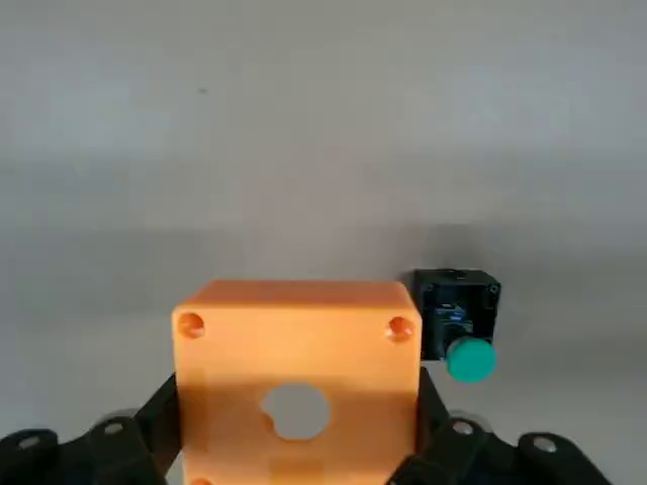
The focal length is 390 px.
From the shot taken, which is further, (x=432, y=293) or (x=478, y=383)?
(x=478, y=383)

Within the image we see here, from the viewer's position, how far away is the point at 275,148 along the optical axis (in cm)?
32.6

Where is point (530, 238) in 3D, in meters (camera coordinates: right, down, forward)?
(0.188, -0.008, 0.357)

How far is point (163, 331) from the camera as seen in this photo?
364mm

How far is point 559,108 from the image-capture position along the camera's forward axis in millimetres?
328

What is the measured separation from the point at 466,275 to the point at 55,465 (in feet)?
1.046

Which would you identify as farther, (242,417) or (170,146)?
(170,146)

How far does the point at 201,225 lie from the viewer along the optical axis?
1.115 feet

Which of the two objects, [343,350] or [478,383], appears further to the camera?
[478,383]

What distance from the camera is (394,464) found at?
12.3 cm

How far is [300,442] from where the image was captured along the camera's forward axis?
0.123m

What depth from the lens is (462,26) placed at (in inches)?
12.12

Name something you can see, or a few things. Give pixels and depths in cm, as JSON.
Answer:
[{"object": "orange button box", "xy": [297, 349], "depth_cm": 11.9}]

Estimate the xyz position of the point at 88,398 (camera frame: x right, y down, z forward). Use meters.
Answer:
(-0.231, 0.147, 0.379)

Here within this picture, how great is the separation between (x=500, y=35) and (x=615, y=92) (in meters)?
0.111

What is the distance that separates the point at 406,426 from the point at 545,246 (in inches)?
11.92

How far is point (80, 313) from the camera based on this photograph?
0.356 meters

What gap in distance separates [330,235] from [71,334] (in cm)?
25.7
